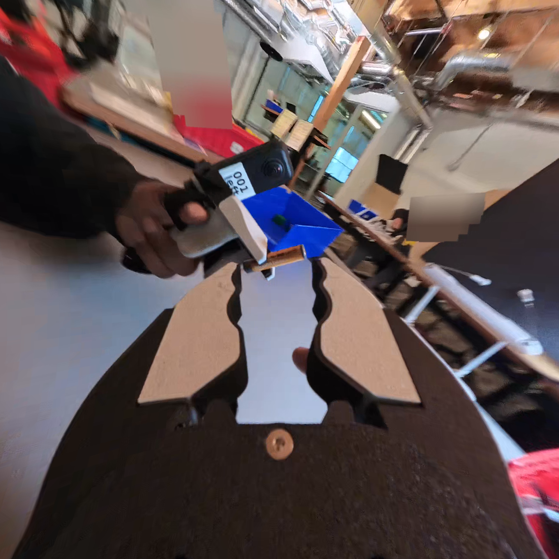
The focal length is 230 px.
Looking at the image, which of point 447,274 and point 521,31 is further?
point 521,31

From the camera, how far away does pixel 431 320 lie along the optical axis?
3143 mm

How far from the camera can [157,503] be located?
4.2 centimetres

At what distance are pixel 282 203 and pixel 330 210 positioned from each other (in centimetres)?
182.0

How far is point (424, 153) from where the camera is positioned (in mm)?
4685

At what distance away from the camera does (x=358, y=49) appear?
373.9 cm

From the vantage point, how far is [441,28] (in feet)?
9.552

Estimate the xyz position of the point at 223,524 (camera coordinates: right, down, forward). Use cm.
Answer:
(-0.9, 4.1, 4.0)

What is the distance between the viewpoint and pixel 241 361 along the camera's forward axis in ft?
0.237

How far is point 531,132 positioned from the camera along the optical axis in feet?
11.551

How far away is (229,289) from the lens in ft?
0.337

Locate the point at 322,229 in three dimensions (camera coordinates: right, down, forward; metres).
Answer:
(0.100, -0.114, 0.540)

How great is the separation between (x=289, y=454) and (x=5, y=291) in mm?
268

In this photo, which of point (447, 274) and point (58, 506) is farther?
point (447, 274)

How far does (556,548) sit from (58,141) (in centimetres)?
62.8

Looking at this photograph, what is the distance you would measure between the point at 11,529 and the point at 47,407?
5.8cm

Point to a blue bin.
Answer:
(302, 224)

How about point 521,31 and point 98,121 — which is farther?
point 521,31

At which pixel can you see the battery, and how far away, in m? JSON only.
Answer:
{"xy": [281, 256], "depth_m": 0.155}
